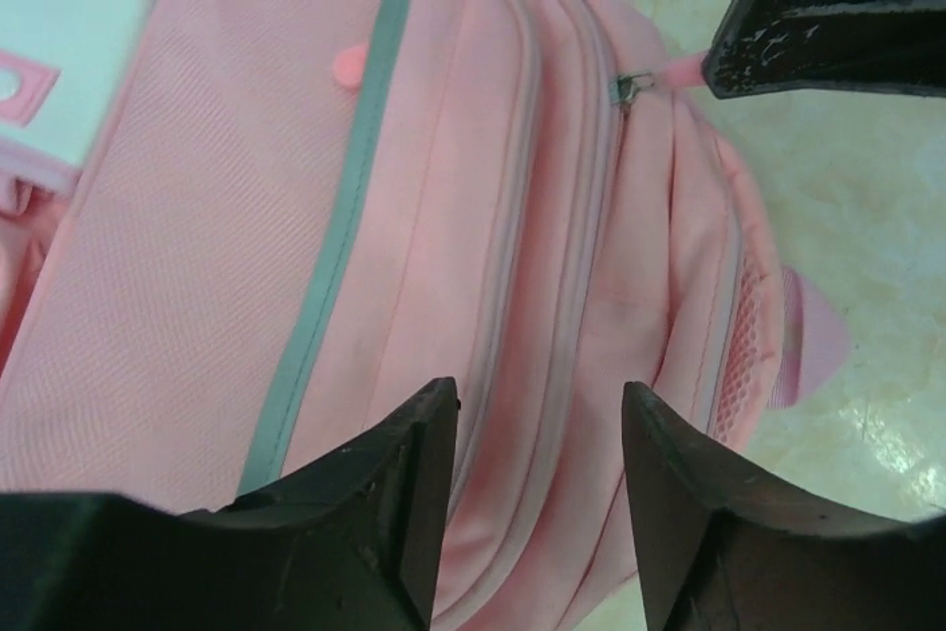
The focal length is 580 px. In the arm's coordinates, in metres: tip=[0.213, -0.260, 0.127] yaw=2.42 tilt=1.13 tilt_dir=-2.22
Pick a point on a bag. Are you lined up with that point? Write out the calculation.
Bag: at (377, 194)
Spot straight below the gripper: (544, 405)
Error right in the image ≈ -0.051 m
Error up in the image ≈ 0.064 m
Image right, in the arm's axes = (cos(yaw), sin(yaw)) = (cos(2.42), sin(2.42)) = (-0.751, 0.661)
Image up, in the arm's axes = (-sin(yaw), cos(yaw)) = (-0.661, -0.751)
Move = error right × image right + error up × image up = -0.051 × (-0.751, 0.661) + 0.064 × (-0.661, -0.751) = (-0.004, -0.082) m
New position = tip + move = (0.213, -0.260) + (-0.004, -0.082) = (0.209, -0.342) m
Length of the move = √((-0.004)² + (-0.082)²) = 0.082 m
Lined up (within 0.02 m)? 0.082 ≥ 0.02, so no
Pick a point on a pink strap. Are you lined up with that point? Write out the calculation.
Pink strap: at (815, 351)
Spot straight below the gripper: (544, 405)
Error right in the image ≈ 0.107 m
Error up in the image ≈ 0.031 m
Image right, in the arm's axes = (cos(yaw), sin(yaw)) = (cos(2.42), sin(2.42)) = (-0.751, 0.661)
Image up, in the arm's axes = (-sin(yaw), cos(yaw)) = (-0.661, -0.751)
Move = error right × image right + error up × image up = 0.107 × (-0.751, 0.661) + 0.031 × (-0.661, -0.751) = (-0.101, 0.047) m
New position = tip + move = (0.213, -0.260) + (-0.101, 0.047) = (0.112, -0.213) m
Length of the move = √((-0.101)² + 0.047²) = 0.111 m
Lined up (within 0.02 m)? 0.111 ≥ 0.02, so no
